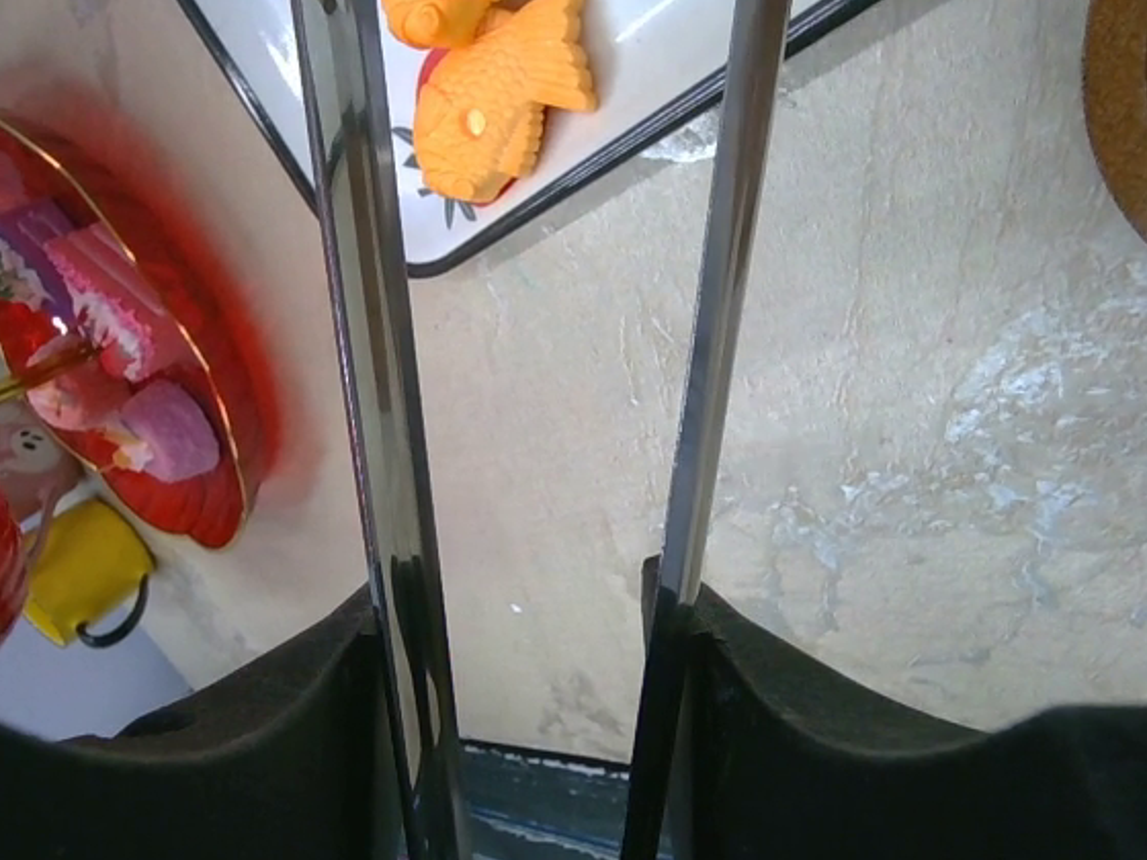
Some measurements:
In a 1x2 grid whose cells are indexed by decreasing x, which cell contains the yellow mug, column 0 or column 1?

column 1

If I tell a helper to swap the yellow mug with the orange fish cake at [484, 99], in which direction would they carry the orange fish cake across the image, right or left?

left

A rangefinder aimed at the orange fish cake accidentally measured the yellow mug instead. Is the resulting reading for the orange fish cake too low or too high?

too high

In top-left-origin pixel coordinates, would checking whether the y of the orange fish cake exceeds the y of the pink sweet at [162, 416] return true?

no

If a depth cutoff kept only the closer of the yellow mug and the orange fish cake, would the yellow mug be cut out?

yes

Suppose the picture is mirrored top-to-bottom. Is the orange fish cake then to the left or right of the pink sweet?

right

